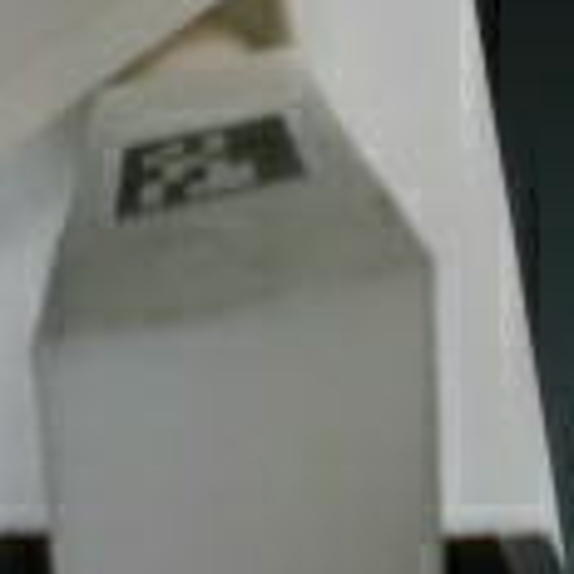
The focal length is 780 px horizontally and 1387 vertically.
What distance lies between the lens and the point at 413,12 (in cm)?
12.1

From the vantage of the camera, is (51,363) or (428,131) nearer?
(51,363)

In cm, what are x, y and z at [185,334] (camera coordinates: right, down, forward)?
(-0.8, 0.2, 5.9)

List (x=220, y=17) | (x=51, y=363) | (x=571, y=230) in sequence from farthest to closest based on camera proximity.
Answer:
(x=571, y=230)
(x=220, y=17)
(x=51, y=363)

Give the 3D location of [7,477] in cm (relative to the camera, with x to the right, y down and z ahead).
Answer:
(-5.6, 2.2, 15.4)

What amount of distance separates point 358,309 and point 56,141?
3.70 inches

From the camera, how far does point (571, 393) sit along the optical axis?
0.576ft

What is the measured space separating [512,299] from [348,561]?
0.079 meters

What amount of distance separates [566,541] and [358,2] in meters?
0.098

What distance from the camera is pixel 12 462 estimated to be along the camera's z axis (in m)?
0.153

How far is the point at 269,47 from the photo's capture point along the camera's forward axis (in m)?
0.121

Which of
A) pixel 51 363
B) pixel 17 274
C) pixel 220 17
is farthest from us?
pixel 17 274

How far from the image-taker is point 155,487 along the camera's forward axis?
0.061 m

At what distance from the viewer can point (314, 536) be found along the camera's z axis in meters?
0.064

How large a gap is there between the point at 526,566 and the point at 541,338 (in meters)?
0.092

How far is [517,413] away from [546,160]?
3.6cm

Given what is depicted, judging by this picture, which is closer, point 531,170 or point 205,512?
point 205,512

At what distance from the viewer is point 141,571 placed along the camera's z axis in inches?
2.46

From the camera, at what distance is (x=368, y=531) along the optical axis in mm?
65

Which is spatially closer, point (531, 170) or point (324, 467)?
point (324, 467)

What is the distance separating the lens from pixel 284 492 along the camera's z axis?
0.206 ft

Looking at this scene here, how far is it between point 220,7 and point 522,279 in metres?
0.077

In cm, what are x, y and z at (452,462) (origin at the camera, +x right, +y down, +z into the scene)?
(2.8, 1.7, 14.1)
